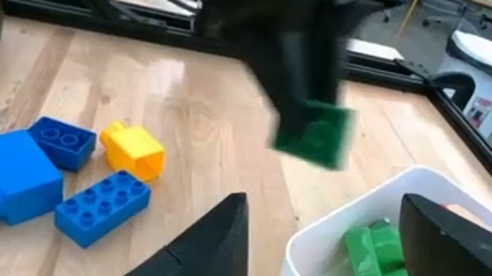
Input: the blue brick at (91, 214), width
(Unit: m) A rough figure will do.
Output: 0.03 meters
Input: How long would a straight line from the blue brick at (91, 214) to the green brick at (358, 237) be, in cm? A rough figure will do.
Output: 19 centimeters
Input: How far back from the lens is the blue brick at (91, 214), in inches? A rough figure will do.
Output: 12 inches
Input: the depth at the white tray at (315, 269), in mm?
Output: 330 millimeters
